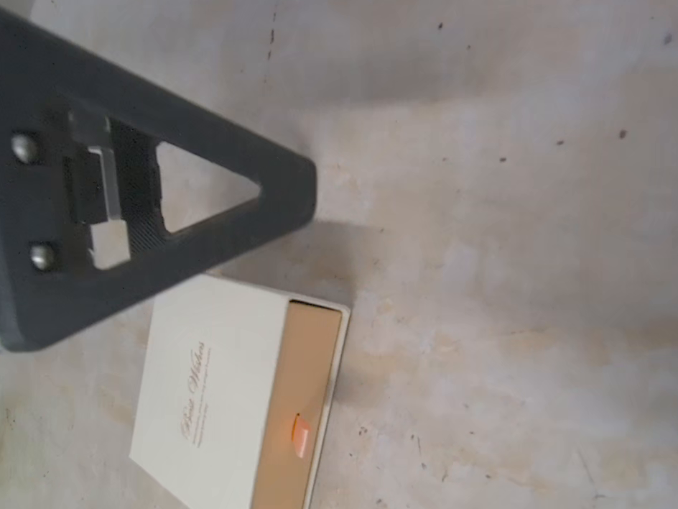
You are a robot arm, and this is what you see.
Depth comparison of the spot at pixel (641, 435) and the spot at pixel (367, 425): the farther is the spot at pixel (367, 425).
In camera coordinates, the spot at pixel (272, 436) has a depth of 17.6 cm.
The 3D distance between the spot at pixel (513, 177) and the spot at pixel (488, 246) comes to 2.2 cm.
